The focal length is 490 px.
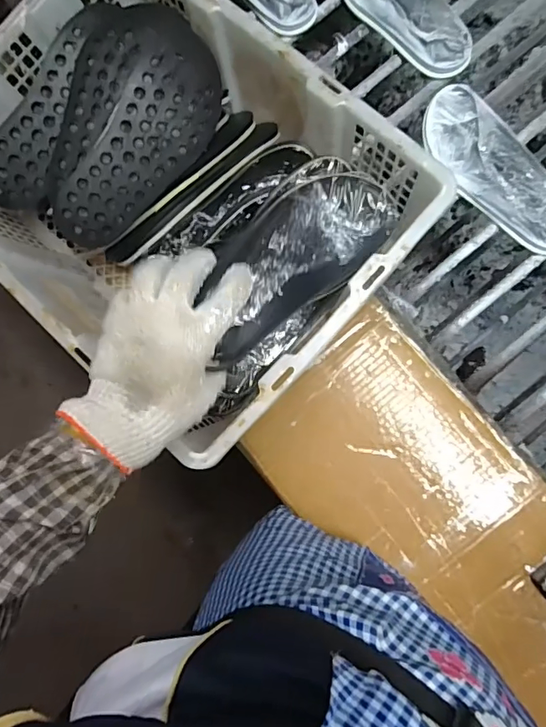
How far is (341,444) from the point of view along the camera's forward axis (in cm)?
59.1

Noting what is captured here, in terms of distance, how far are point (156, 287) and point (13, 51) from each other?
38.5 centimetres

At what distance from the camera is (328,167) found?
19.70 inches

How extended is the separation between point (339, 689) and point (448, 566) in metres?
0.358

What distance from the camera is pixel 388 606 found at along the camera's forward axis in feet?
1.214

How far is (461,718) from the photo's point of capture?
293mm

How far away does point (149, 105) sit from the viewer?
51.3 centimetres

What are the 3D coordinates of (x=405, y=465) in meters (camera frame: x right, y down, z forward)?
(0.153, 0.117, 0.578)

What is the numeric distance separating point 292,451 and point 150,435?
0.273 meters

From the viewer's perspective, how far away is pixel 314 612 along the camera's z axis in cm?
34.9

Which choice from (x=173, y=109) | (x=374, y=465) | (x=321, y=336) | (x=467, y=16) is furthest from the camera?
(x=467, y=16)

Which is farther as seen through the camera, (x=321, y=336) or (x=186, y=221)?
(x=186, y=221)

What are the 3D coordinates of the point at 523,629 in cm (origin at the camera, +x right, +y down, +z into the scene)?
(27.1, 28.8, 55.1)

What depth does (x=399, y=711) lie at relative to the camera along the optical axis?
253 mm

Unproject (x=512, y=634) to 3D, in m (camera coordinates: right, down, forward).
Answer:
(0.260, 0.294, 0.552)

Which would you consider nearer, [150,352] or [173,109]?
[150,352]

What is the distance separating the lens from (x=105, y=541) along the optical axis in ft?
4.331

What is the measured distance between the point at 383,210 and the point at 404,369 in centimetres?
19.6

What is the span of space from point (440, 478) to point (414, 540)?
0.076 m

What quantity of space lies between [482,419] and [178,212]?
1.410 feet

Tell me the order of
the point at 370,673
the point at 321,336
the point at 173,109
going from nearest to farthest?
the point at 370,673
the point at 321,336
the point at 173,109

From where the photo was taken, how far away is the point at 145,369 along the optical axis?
353 mm

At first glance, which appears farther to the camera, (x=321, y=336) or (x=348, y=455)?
(x=348, y=455)
